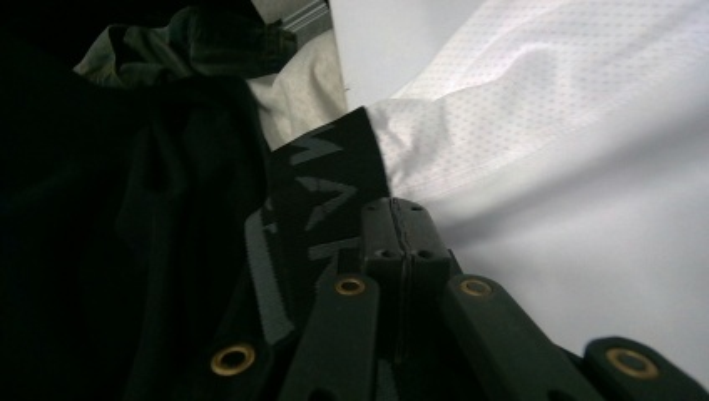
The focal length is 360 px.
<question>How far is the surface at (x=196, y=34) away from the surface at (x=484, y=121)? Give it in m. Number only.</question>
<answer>0.414</answer>
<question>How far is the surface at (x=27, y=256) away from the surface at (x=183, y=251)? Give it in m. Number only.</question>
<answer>0.084</answer>
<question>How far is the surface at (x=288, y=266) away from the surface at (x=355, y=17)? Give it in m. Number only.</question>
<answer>0.136</answer>
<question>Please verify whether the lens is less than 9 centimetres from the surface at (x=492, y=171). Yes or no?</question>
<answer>No</answer>
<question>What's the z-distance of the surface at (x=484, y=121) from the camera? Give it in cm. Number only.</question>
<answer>12.8</answer>
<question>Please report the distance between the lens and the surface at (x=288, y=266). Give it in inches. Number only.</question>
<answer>4.8</answer>
